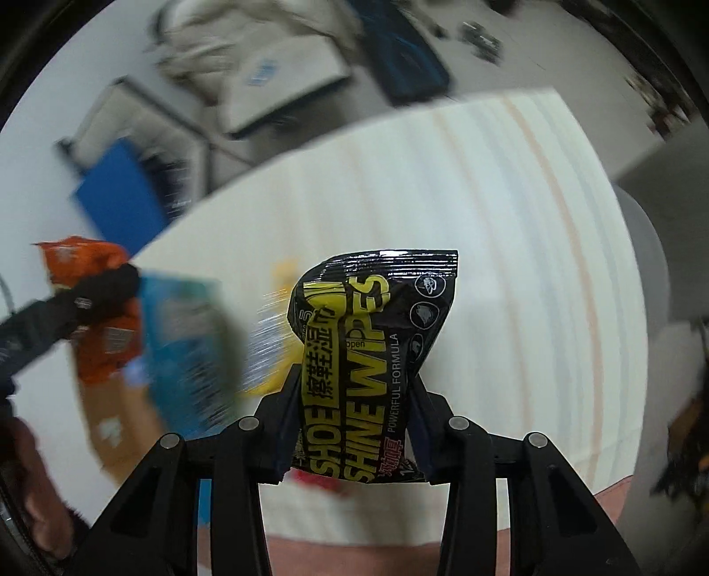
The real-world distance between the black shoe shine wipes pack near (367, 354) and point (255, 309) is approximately 7.4 inches.
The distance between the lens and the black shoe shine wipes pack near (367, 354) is 3.6 inches.
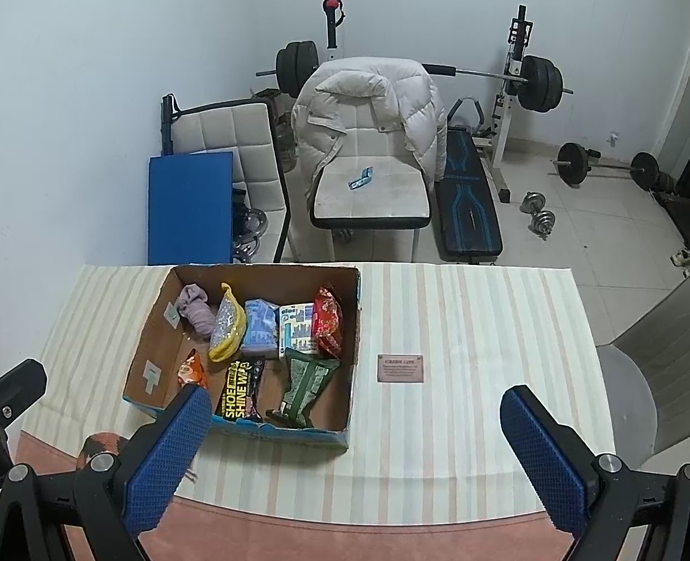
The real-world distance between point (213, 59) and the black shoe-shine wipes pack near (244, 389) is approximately 56.8 inches.
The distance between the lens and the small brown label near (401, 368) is 21.1 inches.
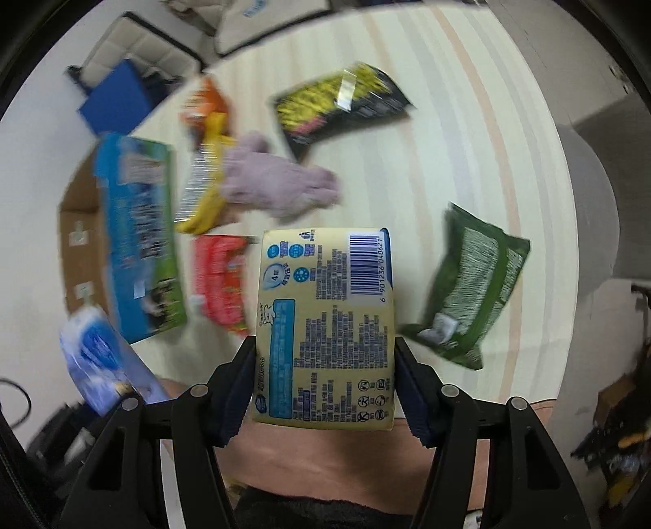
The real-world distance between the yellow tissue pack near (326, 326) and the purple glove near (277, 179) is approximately 5.5 inches.
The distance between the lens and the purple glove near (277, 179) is 7.6 inches.
